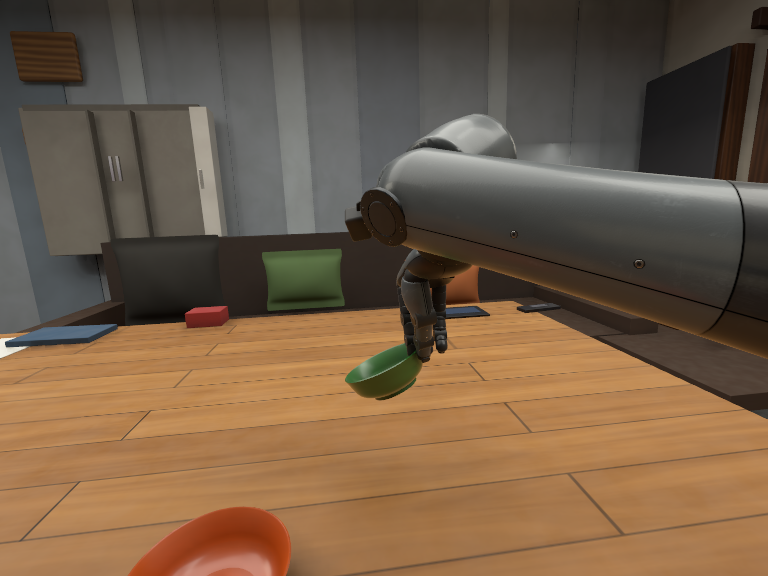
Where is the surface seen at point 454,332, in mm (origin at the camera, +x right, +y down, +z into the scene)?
(201, 127, 1017)

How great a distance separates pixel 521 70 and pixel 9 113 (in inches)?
169.29

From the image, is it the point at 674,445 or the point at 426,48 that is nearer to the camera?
the point at 674,445

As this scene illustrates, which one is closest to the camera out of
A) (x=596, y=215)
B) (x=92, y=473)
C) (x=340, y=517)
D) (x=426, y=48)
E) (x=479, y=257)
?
(x=596, y=215)

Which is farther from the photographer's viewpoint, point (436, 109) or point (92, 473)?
point (436, 109)

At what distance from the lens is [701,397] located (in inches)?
24.44

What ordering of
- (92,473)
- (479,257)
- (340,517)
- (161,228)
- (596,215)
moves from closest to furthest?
(596,215) → (479,257) → (340,517) → (92,473) → (161,228)

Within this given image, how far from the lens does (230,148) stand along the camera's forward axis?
308.4cm

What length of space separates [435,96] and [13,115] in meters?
3.46

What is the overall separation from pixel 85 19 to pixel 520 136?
12.253 ft

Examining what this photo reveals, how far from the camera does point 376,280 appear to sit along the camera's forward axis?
2912mm

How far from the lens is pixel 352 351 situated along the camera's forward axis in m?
0.90

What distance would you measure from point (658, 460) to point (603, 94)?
155.36 inches

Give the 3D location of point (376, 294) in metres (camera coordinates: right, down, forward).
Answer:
(-0.062, 0.054, 2.934)

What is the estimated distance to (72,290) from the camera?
313.2 cm

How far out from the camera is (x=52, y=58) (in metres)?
2.75

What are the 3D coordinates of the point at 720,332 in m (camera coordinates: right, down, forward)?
(0.136, 0.018, 0.144)

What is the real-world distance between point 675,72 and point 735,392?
9.751ft

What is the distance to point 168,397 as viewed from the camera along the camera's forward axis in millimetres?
693

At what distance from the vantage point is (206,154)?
281.7 centimetres

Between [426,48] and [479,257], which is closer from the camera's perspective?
[479,257]

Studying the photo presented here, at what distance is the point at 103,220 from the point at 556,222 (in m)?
3.55

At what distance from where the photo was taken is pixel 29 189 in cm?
294.9
